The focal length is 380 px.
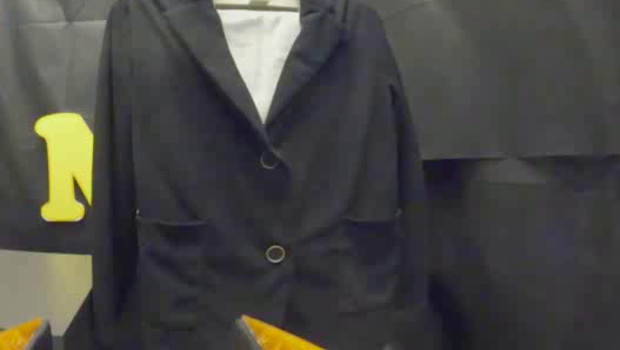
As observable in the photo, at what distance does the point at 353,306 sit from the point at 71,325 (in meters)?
0.376

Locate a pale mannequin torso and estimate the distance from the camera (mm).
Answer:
[253,0], 501 mm

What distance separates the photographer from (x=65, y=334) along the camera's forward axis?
1.026 ft

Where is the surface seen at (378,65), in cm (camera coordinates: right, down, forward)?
(11.3, -17.8, 53.6)

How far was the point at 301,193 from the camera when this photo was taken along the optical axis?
48.9cm

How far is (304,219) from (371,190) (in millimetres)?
107

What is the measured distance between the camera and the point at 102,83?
47.4 centimetres

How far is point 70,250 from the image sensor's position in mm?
814

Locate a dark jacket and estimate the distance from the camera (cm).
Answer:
(253, 182), 46.8 cm

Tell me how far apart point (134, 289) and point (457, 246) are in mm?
679

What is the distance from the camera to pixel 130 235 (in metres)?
0.474

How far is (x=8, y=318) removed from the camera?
0.293m

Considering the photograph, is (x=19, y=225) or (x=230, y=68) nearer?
(x=230, y=68)

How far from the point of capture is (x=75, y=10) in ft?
2.588

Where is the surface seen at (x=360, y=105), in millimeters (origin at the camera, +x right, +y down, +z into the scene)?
(75, -106, 514)

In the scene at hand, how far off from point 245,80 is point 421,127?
1.717ft

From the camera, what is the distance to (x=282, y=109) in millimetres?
474

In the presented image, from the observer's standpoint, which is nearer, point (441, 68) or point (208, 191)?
point (208, 191)

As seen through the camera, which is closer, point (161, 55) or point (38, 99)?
point (161, 55)
